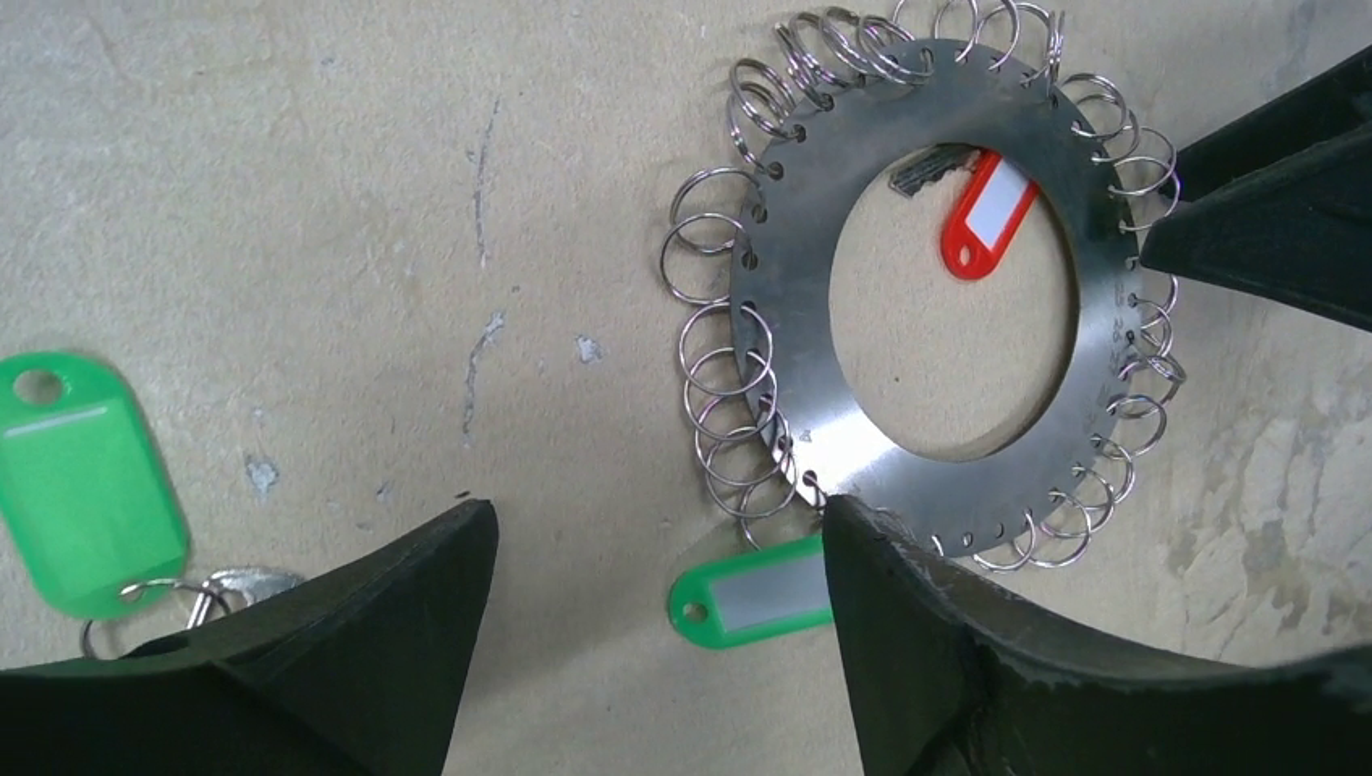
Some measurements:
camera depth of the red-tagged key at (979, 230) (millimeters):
193
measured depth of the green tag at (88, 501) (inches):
4.7
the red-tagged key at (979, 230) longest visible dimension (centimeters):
3.6
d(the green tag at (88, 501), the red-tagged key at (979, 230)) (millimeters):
209
